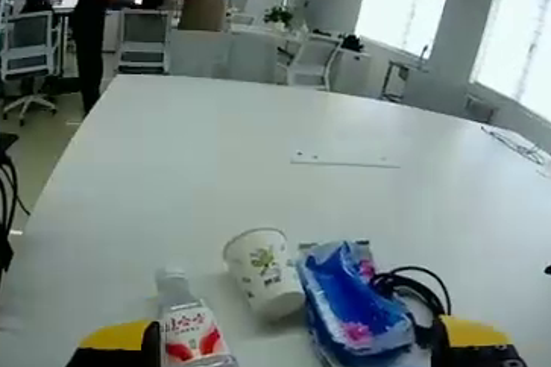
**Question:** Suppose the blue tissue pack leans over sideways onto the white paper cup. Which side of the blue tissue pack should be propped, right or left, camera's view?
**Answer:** Left

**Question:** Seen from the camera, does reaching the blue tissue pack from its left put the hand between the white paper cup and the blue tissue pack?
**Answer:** Yes

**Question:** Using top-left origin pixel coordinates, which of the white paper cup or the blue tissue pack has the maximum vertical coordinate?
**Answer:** The blue tissue pack

